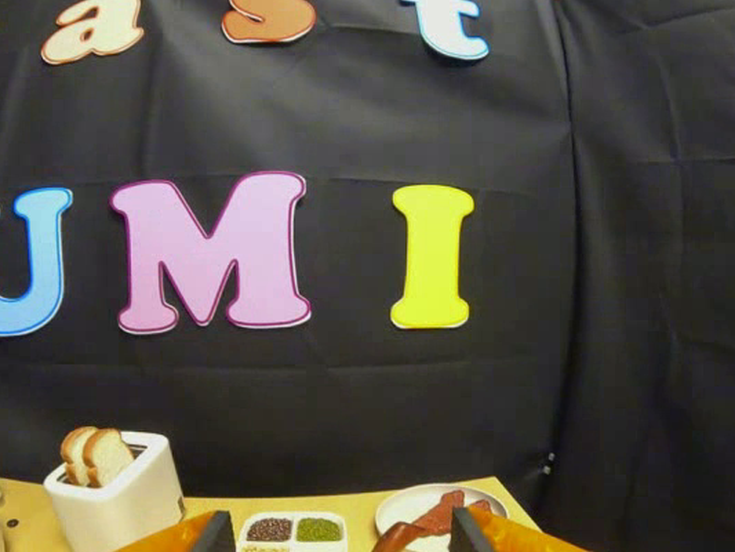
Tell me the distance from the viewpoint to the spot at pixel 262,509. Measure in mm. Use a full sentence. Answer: The distance from the camera to the spot at pixel 262,509 is 627 mm.
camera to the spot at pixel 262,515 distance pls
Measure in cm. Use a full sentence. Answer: The camera is separated from the spot at pixel 262,515 by 59.9 cm.
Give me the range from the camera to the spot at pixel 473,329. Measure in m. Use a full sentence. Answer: The z-distance from the camera to the spot at pixel 473,329 is 0.892 m.
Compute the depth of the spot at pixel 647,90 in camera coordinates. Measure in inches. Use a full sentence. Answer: In camera coordinates, the spot at pixel 647,90 has a depth of 32.4 in.
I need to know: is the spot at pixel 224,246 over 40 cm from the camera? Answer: yes
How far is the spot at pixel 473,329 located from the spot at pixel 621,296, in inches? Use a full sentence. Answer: The 3D distance between the spot at pixel 473,329 and the spot at pixel 621,296 comes to 13.9 in.
